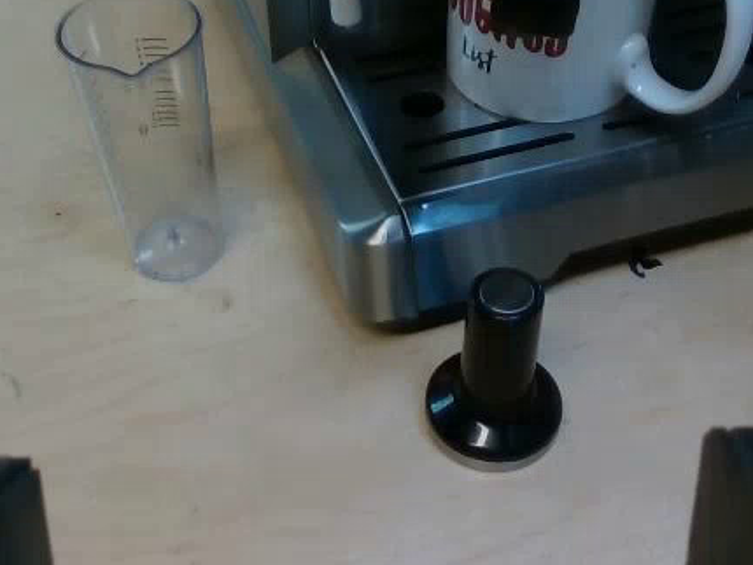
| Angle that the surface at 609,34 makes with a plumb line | 0 deg |
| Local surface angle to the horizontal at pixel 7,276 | 0 deg |
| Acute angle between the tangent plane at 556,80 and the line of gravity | 1 deg |
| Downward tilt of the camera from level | 47 deg |
